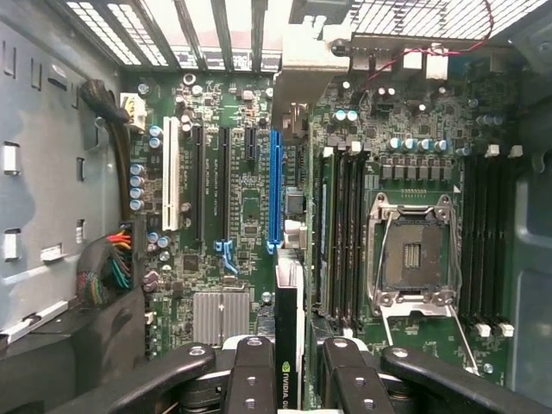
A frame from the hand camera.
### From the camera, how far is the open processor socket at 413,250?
28.4 centimeters

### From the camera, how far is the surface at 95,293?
20.1 centimeters

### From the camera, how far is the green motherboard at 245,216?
27.5 centimeters

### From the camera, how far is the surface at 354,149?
25.9 centimeters

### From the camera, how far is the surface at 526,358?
27.7 centimeters

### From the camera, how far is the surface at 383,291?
28.1 centimeters

